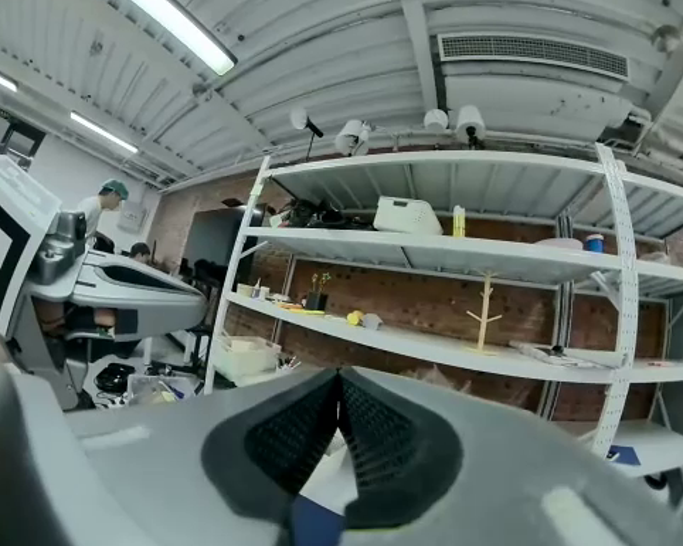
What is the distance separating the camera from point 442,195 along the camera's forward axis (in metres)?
1.159

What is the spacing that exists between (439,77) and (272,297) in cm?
182.3

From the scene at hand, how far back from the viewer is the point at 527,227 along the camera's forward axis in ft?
3.685

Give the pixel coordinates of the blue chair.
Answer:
[313,529]

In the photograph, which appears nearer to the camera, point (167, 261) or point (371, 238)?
point (371, 238)

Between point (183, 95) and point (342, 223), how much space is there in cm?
253.1

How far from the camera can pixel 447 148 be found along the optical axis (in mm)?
1511

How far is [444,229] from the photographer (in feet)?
4.538

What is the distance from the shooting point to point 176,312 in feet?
0.440

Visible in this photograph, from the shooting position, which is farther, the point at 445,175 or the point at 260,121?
the point at 260,121

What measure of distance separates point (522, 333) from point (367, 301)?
3.403ft

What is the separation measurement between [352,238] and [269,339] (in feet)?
4.317

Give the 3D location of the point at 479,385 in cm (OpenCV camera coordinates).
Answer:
(84.8, 69.8, 111.0)

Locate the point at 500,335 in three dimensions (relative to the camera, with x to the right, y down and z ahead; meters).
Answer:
(0.975, 0.391, 1.116)

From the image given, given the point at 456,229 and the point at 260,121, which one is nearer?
the point at 456,229

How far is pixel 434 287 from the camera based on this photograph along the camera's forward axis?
1.343 meters

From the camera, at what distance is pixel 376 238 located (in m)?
0.890

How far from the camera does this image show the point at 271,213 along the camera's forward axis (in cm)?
131.2
